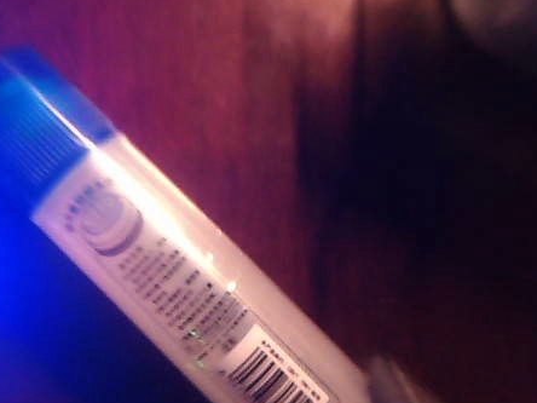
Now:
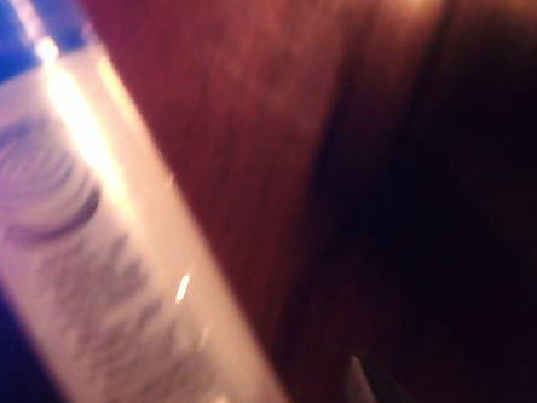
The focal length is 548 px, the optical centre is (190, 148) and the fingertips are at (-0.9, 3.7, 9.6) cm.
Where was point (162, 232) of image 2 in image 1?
[188, 230]
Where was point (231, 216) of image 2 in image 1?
[248, 220]
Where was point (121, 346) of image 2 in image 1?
[180, 300]
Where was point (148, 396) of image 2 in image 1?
[208, 330]
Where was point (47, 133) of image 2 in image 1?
[103, 189]
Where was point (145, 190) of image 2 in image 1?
[171, 208]
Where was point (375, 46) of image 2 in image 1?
[313, 74]
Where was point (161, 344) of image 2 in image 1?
[205, 294]
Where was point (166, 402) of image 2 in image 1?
[219, 330]
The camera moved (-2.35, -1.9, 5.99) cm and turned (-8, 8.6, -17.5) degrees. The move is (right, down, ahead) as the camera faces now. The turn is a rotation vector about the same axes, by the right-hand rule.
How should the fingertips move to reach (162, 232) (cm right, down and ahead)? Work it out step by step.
Match in image 1: (188, 230)
Lens distortion: small
Without the rotation = (188, 230) rotated by (8, -8.6, 17.5) degrees = (94, 138)
Parallax in y = 138 − 232 = -94 px
Pixels from centre = 138 − 148 = -10 px
Depth = (focal length × move down − pixels from centre × move ahead) / parallax = (548 × (-1.9) − (-10) × 5.99) / (-94) = (-1041.2 − (-59.9)) / (-94) = -981.3 / (-94) = 10.4 cm
Right of the camera = (x − centre x) × depth / focal length = (162 − 190) × 10.4 / 548 = -0.5 cm
Down from the camera = (y − centre y) × depth / focal length = (232 − 148) × 10.4 / 548 = 1.6 cm
Offset = (right, down, depth) − fingertips = (-0.5, 1.6, 10.4) − (-0.9, 3.7, 9.6) = (0.4, -2.1, 0.8) cm
If I closed now, would that point be between the fingertips? no
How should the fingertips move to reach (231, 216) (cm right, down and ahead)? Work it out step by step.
Match in image 1: (248, 220)
Lens distortion: small
Without the rotation = (248, 220) rotated by (8, -8.6, 17.5) degrees = (154, 146)
Parallax in x = 154 − 231 = -77 px
Pixels from centre = 154 − 190 = -36 px
Depth = (focal length × move right − pixels from centre × move ahead) / parallax = (548 × (-2.35) − (-36) × 5.99) / (-77) = (-1287.8 − (-215.64)) / (-77) = -1072.16 / (-77) = 13.9 cm
Right of the camera = (x − centre x) × depth / focal length = (231 − 190) × 13.9 / 548 = 1.0 cm
Down from the camera = (y − centre y) × depth / focal length = (216 − 148) × 13.9 / 548 = 1.7 cm
Offset = (right, down, depth) − fingertips = (1.0, 1.7, 13.9) − (-0.9, 3.7, 9.6) = (1.9, -2.0, 4.3) cm
If I closed now, would that point be between the fingertips? no
